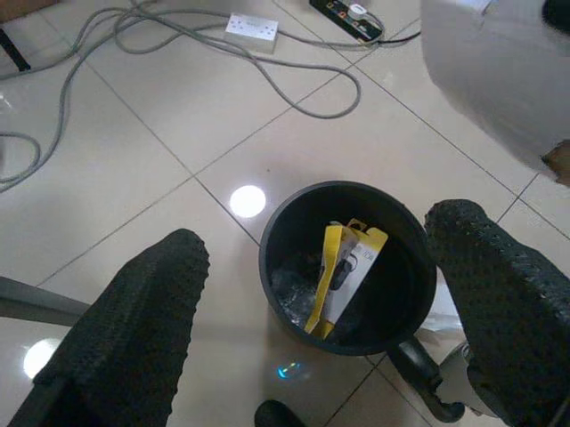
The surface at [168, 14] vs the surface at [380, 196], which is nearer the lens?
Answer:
The surface at [380, 196] is nearer.
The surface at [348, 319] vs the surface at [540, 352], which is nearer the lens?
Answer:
The surface at [540, 352] is the nearer one.
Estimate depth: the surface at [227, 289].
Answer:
That's 70.4 cm.
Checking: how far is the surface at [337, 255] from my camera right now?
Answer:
That's 57.0 cm.
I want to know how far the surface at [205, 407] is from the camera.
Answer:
I'd estimate 62.0 cm.
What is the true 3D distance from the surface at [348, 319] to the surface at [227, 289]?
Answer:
About 23.9 cm.
